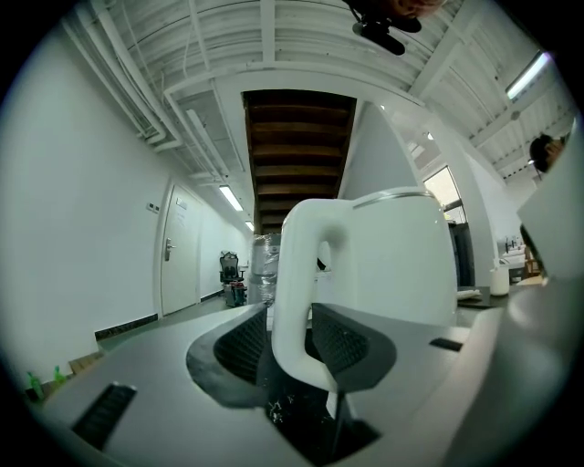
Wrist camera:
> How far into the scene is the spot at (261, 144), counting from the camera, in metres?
Roughly 1.60 metres
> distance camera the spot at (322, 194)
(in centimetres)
Roughly 212 centimetres
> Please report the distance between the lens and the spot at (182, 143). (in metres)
Roughly 1.33 metres
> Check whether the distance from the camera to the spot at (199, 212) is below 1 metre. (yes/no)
No
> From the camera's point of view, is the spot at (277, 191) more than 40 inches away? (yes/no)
Yes
